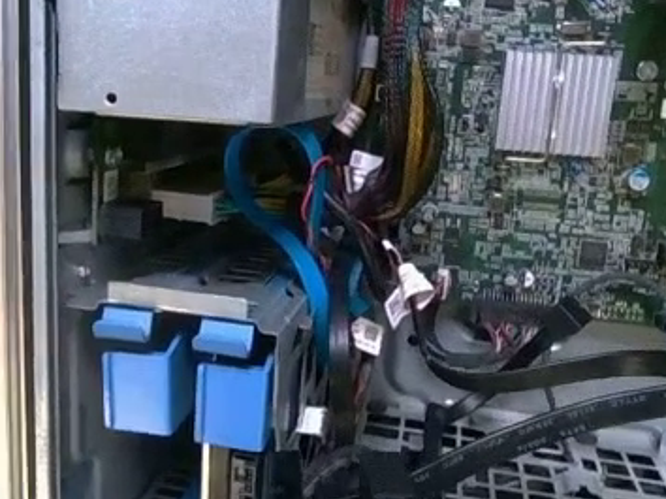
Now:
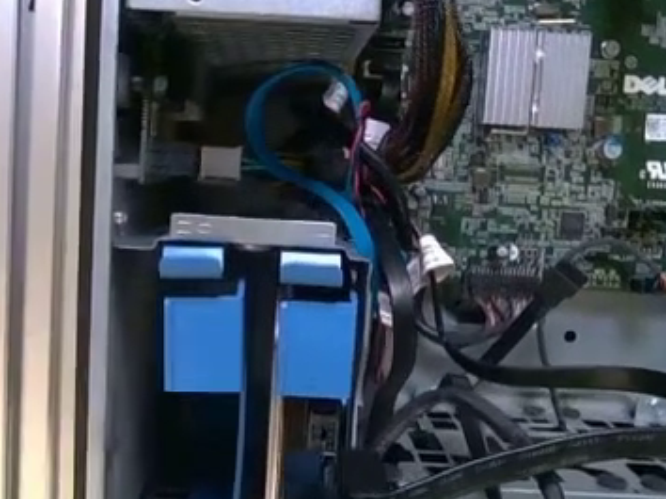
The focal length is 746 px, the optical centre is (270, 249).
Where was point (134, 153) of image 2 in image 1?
[87, 219]
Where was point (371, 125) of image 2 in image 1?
[364, 159]
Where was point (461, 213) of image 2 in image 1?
[475, 237]
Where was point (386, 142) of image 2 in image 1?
[373, 179]
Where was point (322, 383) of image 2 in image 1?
[236, 437]
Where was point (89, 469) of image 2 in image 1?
[37, 490]
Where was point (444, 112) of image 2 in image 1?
[417, 161]
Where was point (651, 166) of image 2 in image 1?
out of view
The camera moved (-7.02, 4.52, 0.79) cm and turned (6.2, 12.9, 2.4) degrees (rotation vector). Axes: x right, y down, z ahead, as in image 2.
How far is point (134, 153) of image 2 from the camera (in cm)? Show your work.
Same point in image 1: (87, 219)
Lens distortion: small
With the camera's turn undone = (87, 219) rotated by (-6.2, -12.9, -2.4) degrees = (-105, 313)
Parallax in x = -105 - 134 = -239 px
Pixels from centre = -105 - 270 = -375 px
Depth = (focal length * move right - pixels from centre * move ahead) / parallax = (746 * (-7.02) - (-375) * 0.79) / (-239) = (-5236.92 - (-296.25)) / (-239) = -4940.67 / (-239) = 20.7 cm
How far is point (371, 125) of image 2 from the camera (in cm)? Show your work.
Same point in image 1: (364, 159)
Lens distortion: small
With the camera's turn undone = (364, 159) rotated by (-6.2, -12.9, -2.4) degrees = (193, 240)
Parallax in x = 193 - 371 = -178 px
Pixels from centre = 193 - 270 = -77 px
Depth = (focal length * move right - pixels from centre * move ahead) / parallax = (746 * (-7.02) - (-77) * 0.79) / (-178) = (-5236.92 - (-60.83)) / (-178) = -5176.09 / (-178) = 29.1 cm
